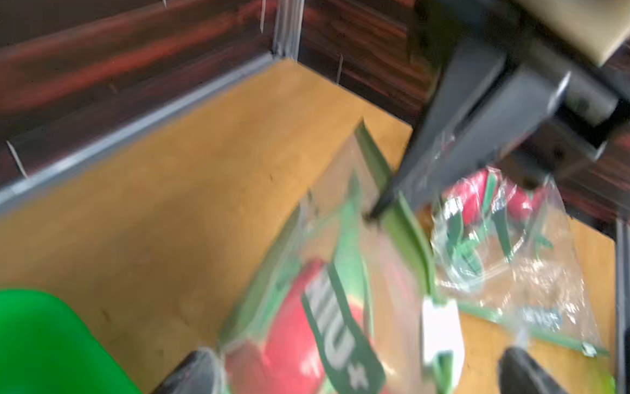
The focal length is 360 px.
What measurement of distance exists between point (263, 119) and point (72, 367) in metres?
0.410

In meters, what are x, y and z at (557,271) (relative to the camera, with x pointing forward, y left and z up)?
(0.484, -0.334, -0.095)

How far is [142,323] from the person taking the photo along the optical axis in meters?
0.410

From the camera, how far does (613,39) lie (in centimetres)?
10.8

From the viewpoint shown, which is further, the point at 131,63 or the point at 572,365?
the point at 131,63

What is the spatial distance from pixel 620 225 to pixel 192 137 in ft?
2.420

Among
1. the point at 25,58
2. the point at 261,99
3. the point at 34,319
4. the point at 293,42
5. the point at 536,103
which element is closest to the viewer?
the point at 536,103

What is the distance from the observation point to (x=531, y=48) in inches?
5.27

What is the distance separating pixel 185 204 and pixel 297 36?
45.3 cm

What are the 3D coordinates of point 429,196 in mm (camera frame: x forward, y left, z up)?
(141, -46, 1)

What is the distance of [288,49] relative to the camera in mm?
788

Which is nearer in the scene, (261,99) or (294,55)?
(261,99)

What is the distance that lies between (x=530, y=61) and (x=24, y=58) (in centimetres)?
50.1

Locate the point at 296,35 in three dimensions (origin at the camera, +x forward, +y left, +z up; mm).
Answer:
(770, 36, 332)

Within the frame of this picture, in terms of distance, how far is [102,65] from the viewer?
0.500 meters

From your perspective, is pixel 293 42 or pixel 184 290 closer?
pixel 184 290

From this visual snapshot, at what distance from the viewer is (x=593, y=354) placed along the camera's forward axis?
443mm

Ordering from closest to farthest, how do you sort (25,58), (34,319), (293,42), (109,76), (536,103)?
(536,103) → (34,319) → (25,58) → (109,76) → (293,42)

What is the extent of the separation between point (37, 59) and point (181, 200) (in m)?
0.216

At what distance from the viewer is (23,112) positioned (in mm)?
452

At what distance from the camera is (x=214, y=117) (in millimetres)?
616

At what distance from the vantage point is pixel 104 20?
1.519 feet

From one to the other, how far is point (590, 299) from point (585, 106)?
50.0 cm
